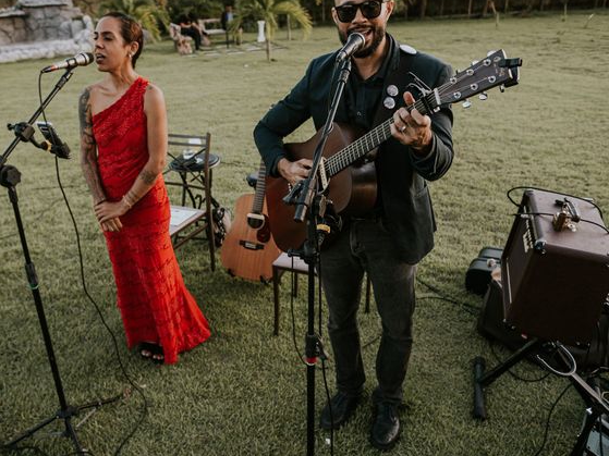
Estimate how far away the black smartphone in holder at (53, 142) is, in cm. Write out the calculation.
Opposite edges: (38, 121), (67, 159)
True span ≈ 27.0 cm
Apparent span = √((67 − 38)² + (159 − 121)²) = 48 px
Focal length ≈ 470 px
Distance = focal length × true span / apparent span = 470 × 27.0 / 48 = 264.4 cm
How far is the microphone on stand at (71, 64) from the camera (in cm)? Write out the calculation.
Opposite edges: (42, 69), (94, 58)
True span ≈ 28.3 cm
Apparent span = √((94 − 42)² + (69 − 58)²) = 53 px
Distance = focal length × true span / apparent span = 470 × 28.3 / 53 = 251.0 cm
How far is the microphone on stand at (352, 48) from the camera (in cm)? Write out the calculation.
Opposite edges: (336, 60), (363, 34)
True span ≈ 15.0 cm
Apparent span = √((363 − 336)² + (60 − 34)²) = 37 px
Distance = focal length × true span / apparent span = 470 × 15.0 / 37 = 190.5 cm
